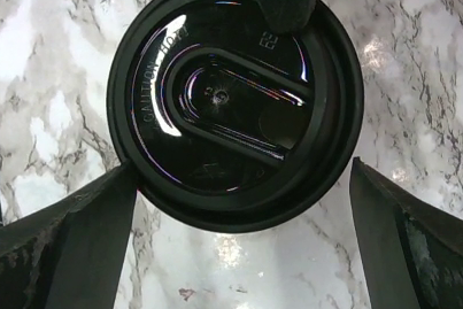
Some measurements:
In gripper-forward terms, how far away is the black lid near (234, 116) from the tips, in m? Estimated 0.01 metres.
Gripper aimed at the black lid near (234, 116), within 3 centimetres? yes
